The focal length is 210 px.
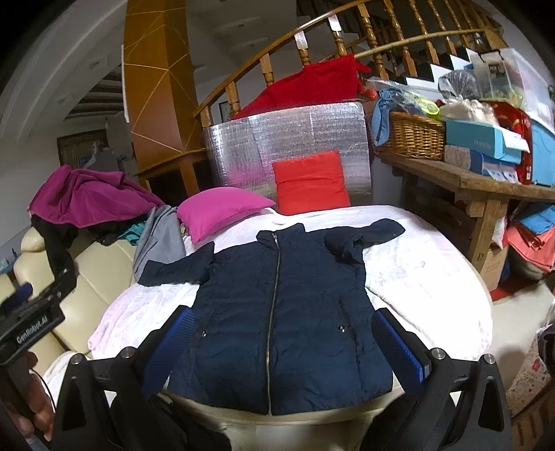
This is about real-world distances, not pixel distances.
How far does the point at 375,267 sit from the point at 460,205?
2.176 ft

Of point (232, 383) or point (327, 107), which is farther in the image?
point (327, 107)

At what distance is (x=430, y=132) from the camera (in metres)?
0.663

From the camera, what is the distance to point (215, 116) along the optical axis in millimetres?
1271

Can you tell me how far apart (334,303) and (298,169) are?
91.5 cm

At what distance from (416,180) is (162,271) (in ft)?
4.834

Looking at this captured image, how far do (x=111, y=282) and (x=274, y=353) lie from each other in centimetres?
73.8

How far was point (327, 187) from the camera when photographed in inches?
43.89

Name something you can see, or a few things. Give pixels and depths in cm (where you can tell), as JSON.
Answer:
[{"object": "navy puffer jacket", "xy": [281, 305], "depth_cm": 49.5}, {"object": "magenta pillow", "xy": [222, 212], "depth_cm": 86.7}, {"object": "wooden bench", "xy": [479, 184]}, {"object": "white cloth", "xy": [423, 278], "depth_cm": 48.6}, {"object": "silver foil panel", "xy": [288, 139], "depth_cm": 117.5}, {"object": "red cushion", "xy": [310, 182], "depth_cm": 114.1}]

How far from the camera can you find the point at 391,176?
1177 mm

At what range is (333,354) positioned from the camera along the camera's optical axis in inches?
14.06

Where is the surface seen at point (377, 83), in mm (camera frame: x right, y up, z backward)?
(448, 740, -704)

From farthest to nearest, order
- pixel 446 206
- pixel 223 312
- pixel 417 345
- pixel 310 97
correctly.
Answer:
pixel 310 97
pixel 446 206
pixel 223 312
pixel 417 345

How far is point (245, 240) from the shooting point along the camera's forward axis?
900 millimetres

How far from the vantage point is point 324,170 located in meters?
1.147

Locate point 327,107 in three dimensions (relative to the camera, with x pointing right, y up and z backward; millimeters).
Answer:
(275, 797, -1042)

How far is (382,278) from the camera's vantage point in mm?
527

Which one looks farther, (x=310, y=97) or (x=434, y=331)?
(x=310, y=97)
